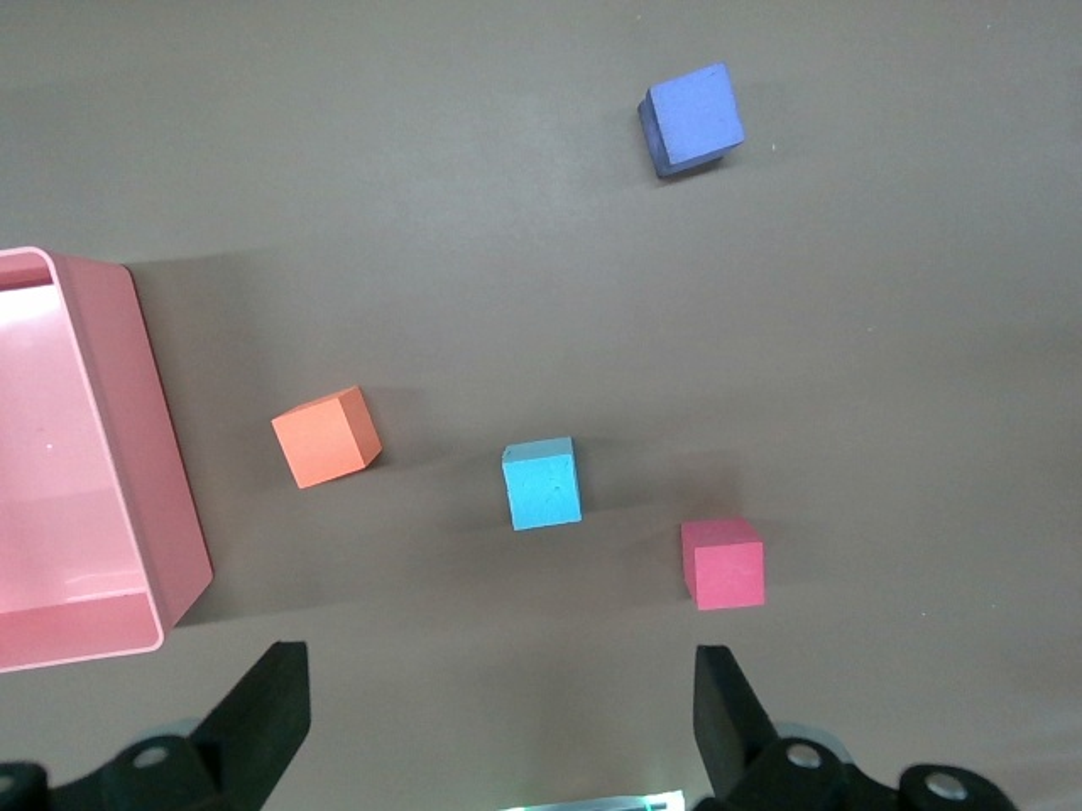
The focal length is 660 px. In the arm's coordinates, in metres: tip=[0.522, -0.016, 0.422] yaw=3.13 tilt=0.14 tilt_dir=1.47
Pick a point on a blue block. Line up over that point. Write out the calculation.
Blue block: at (688, 114)
Going straight down, the gripper lands at: (539, 373)
Gap right in the picture ≈ 0.116 m
Gap up in the picture ≈ 0.203 m
Picture right, in the arm's axes = (cos(yaw), sin(yaw)) = (cos(3.13), sin(3.13)) = (-1.000, 0.012)
Picture up, in the arm's axes = (-sin(yaw), cos(yaw)) = (-0.012, -1.000)
Move = gap right × picture right + gap up × picture up = 0.116 × (-1.000, 0.012) + 0.203 × (-0.012, -1.000) = (-0.118, -0.202) m
Goal = tip + move = (0.522, -0.016) + (-0.118, -0.202) = (0.404, -0.218) m
Distance to move = √((-0.118)² + (-0.202)²) = 0.234 m
Lined up before the move (within 0.02 m)? 0.234 ≥ 0.02, so no
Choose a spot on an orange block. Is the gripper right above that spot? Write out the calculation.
Orange block: at (328, 440)
Going straight down, the gripper lands at: (539, 373)
Gap right in the picture ≈ -0.172 m
Gap up in the picture ≈ -0.040 m
Picture right, in the arm's axes = (cos(yaw), sin(yaw)) = (cos(3.13), sin(3.13)) = (-1.000, 0.012)
Picture up, in the arm's axes = (-sin(yaw), cos(yaw)) = (-0.012, -1.000)
Move = gap right × picture right + gap up × picture up = -0.172 × (-1.000, 0.012) + (-0.040) × (-0.012, -1.000) = (0.172, 0.038) m
Goal = tip + move = (0.522, -0.016) + (0.172, 0.038) = (0.694, 0.022) m
Distance to move = √(0.172² + 0.038²) = 0.176 m
Lined up (within 0.02 m)? 0.176 ≥ 0.02, so no
